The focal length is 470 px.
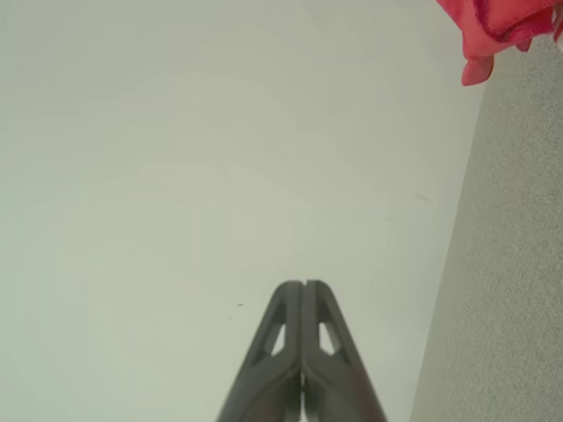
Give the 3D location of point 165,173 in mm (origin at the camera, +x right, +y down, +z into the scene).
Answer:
(-141, -45, 600)

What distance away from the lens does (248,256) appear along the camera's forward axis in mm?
623

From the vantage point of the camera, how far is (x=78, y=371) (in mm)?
692

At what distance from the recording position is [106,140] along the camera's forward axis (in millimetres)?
593

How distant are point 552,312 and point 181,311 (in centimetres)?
51.6

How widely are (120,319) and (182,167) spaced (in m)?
0.241

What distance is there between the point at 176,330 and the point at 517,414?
0.501 meters

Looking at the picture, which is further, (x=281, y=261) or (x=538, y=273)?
(x=281, y=261)

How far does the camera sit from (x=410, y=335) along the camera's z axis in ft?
2.103

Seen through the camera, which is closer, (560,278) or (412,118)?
(560,278)

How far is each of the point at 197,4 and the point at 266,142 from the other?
158 mm

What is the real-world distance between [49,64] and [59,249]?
227 millimetres

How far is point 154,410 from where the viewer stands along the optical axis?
0.709 m

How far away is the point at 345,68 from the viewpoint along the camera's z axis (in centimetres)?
54.3

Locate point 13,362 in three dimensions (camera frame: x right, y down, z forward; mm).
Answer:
(-396, 223, 694)

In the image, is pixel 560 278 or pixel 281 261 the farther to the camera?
pixel 281 261

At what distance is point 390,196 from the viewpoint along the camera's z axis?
1.908ft

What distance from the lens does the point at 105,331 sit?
67.0cm

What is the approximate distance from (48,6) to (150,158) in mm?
184

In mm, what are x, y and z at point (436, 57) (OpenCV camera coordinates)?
(170, -168, 528)

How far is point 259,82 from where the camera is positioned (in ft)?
1.827
